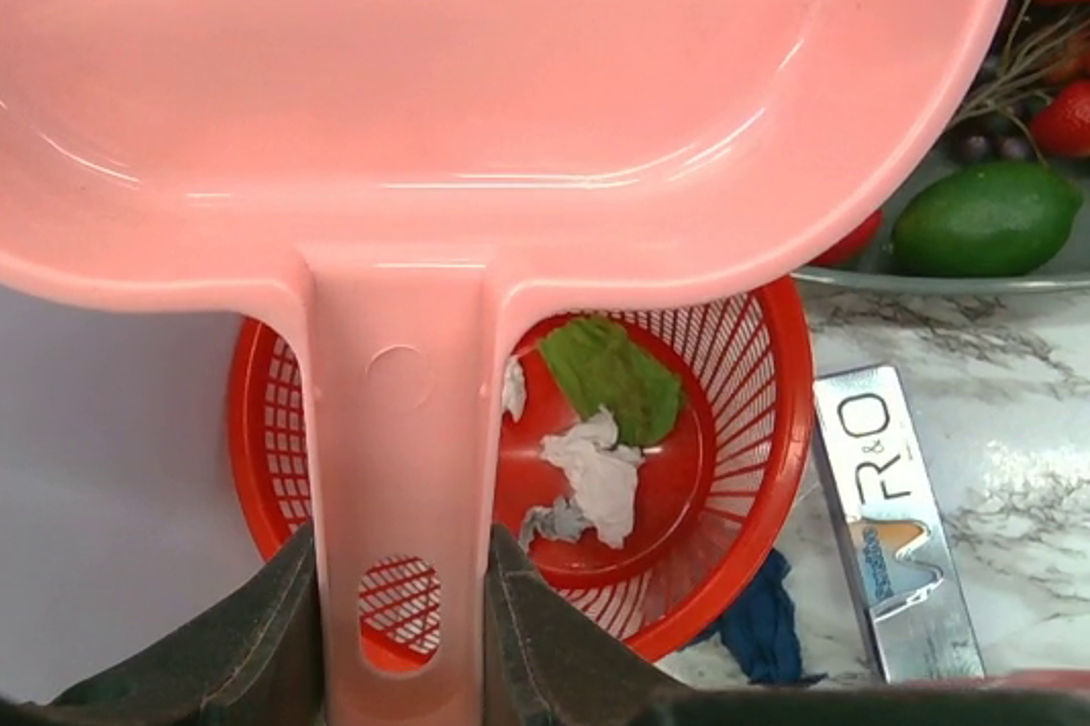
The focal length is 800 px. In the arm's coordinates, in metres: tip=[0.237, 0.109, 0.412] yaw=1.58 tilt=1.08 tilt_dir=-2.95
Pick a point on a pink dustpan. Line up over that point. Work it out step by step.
Pink dustpan: pixel (399, 149)
Going straight down, the gripper lands at: (622, 564)
Error right in the picture ≈ 0.011 m, ignoring height (the point only appears left of the landing spot because of the viewpoint)
Error up in the picture ≈ 0.058 m
Picture right, in the arm's axes = (cos(yaw), sin(yaw)) = (cos(1.58), sin(1.58)) = (-0.009, 1.000)
Picture up, in the arm's axes = (-sin(yaw), cos(yaw)) = (-1.000, -0.009)
Move = error right * picture right + error up * picture up = 0.011 * (-0.009, 1.000) + 0.058 * (-1.000, -0.009) = (-0.058, 0.010) m
Target = tip + move = (0.237, 0.109) + (-0.058, 0.010) = (0.179, 0.119) m
Distance to move = sqrt((-0.058)^2 + 0.010^2) = 0.059 m
Lined up before the move (within 0.02 m)? 0.059 >= 0.02, so no
